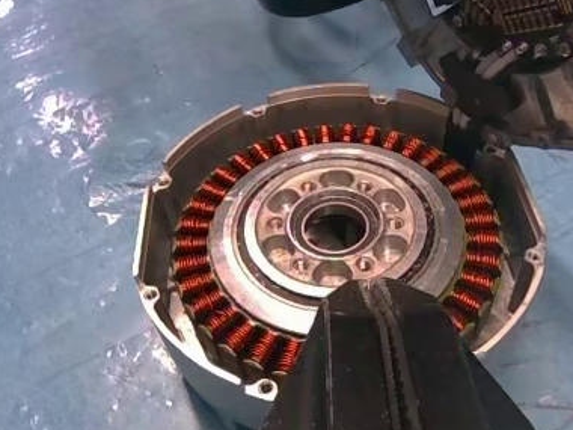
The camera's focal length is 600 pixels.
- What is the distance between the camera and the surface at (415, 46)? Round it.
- Around 16 centimeters
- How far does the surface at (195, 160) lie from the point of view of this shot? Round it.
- Around 16 centimeters
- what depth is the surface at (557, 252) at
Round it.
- Around 17 centimeters
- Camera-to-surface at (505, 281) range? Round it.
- Around 14 centimeters
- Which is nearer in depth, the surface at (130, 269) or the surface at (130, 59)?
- The surface at (130, 269)
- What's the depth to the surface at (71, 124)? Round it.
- Around 22 centimeters
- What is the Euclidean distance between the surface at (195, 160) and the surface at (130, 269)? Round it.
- Around 4 centimeters
